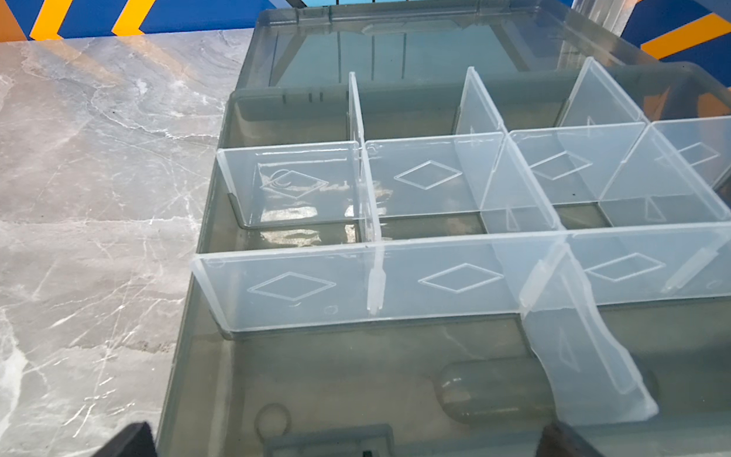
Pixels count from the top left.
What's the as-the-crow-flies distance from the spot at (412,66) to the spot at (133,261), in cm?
26.4 centimeters

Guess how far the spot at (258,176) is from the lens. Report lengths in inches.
Close to 7.8 inches.

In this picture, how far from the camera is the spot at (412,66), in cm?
The camera is 34.8 centimeters from the spot at (412,66).

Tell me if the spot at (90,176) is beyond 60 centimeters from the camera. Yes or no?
no

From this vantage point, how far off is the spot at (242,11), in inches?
The spot at (242,11) sits about 15.4 inches away.

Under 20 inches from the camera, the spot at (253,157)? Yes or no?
yes

